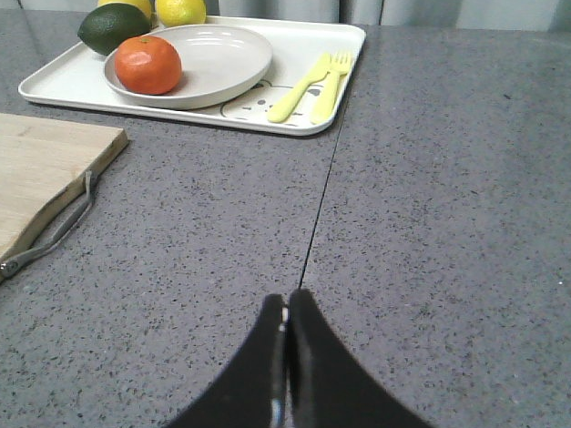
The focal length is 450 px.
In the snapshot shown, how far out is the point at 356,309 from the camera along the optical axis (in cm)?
29.9

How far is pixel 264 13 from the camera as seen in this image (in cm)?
70.5

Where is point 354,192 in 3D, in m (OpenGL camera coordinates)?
(0.059, 0.018, -0.385)

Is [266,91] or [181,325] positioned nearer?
[181,325]

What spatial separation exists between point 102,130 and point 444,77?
38.4 cm

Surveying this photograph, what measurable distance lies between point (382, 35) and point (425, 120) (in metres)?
0.221

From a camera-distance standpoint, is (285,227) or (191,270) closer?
(191,270)

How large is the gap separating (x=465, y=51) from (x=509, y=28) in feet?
0.394

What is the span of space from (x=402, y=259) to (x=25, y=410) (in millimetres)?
255

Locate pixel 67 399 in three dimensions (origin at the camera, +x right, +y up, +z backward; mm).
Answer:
(-126, -107, -264)

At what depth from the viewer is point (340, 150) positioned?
1.408 feet

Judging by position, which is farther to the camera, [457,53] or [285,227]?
[457,53]

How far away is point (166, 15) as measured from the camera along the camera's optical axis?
602mm

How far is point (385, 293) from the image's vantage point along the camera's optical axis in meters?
0.308

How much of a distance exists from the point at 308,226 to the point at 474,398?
0.536 ft

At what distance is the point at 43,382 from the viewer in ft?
0.894

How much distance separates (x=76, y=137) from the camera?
0.435 m

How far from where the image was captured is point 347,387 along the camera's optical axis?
0.073 metres

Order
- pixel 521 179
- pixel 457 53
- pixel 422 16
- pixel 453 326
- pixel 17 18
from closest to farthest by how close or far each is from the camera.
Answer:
pixel 453 326
pixel 521 179
pixel 457 53
pixel 422 16
pixel 17 18

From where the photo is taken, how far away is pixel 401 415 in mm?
64

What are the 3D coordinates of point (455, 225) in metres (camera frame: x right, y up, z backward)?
(0.133, -0.009, -0.351)

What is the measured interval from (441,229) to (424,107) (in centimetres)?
18.4

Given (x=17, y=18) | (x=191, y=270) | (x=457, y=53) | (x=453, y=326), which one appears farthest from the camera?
(x=17, y=18)
